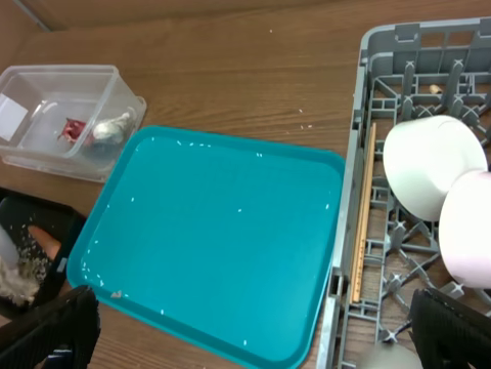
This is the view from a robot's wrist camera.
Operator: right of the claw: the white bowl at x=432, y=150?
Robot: Yes
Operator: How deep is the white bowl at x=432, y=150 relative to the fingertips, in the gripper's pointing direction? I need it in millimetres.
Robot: 239 mm
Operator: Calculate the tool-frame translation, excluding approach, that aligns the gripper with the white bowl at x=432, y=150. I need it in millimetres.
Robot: Right: 173 mm; down: 35 mm
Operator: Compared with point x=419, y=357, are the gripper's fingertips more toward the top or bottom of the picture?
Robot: Top
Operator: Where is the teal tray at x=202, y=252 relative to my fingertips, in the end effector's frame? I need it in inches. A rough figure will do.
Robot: Left: 3 in; down: 9 in; forward: 13 in
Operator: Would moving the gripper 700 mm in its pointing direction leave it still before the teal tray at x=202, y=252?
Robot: No
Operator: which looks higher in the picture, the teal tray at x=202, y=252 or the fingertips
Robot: The teal tray at x=202, y=252
